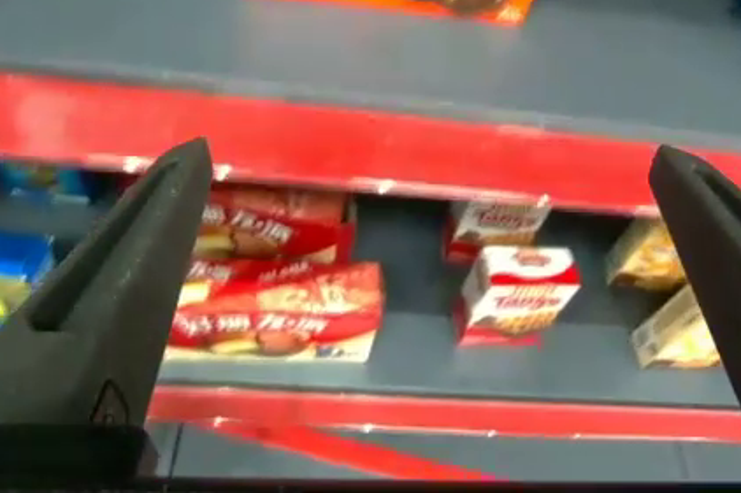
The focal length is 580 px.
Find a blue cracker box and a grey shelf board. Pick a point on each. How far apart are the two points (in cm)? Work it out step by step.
Blue cracker box: pixel (55, 185), depth: about 67.5 cm
Grey shelf board: pixel (633, 62), depth: about 36.3 cm
Gap in the image plane: about 55.7 cm
Depth gap = 67.5 - 36.3 = 31.2 cm
Total distance = sqrt(gap in the image plane^2 + depth gap^2) = sqrt(55.7^2 + 31.2^2) = 63.8 cm
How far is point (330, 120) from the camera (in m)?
0.299
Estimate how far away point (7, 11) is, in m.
0.303
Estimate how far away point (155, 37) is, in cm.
30.6
